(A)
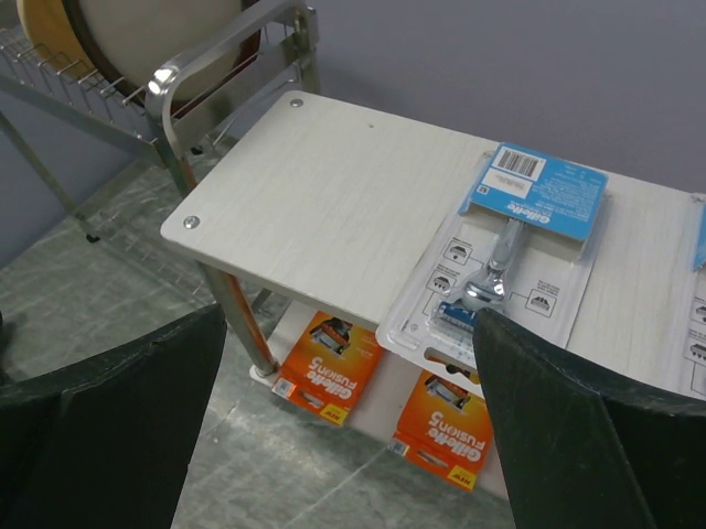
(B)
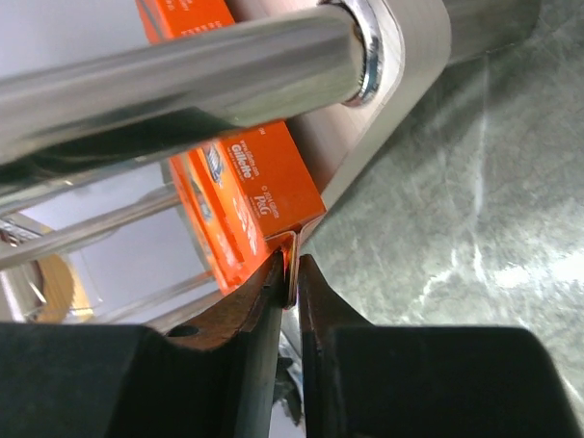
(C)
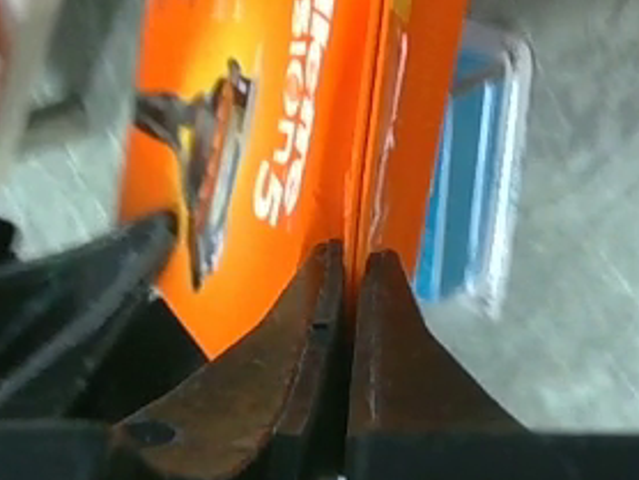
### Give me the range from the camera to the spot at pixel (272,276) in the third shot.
170mm

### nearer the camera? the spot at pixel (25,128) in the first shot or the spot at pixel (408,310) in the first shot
The spot at pixel (408,310) in the first shot

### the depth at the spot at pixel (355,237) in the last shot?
140mm

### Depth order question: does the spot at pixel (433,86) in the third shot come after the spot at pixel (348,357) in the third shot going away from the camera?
Yes

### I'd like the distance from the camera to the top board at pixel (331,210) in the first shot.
326mm

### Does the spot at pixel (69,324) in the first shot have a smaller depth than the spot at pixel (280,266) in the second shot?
No

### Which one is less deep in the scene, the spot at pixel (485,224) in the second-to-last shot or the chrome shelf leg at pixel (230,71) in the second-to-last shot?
The chrome shelf leg at pixel (230,71) in the second-to-last shot

